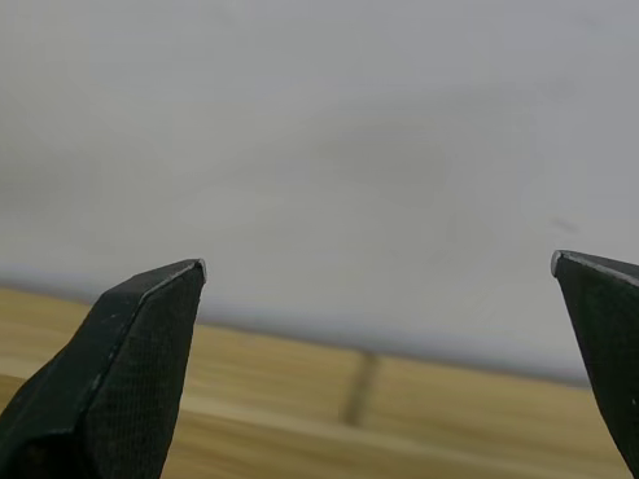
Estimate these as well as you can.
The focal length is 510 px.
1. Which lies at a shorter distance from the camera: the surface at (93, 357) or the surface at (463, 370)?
The surface at (93, 357)
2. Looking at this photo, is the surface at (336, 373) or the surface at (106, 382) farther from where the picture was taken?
The surface at (336, 373)
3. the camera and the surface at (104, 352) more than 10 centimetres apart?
No
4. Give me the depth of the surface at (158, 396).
Approximately 7.8 centimetres
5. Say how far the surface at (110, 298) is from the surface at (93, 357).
Approximately 1.3 centimetres
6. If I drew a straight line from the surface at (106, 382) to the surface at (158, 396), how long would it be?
Approximately 1.6 centimetres
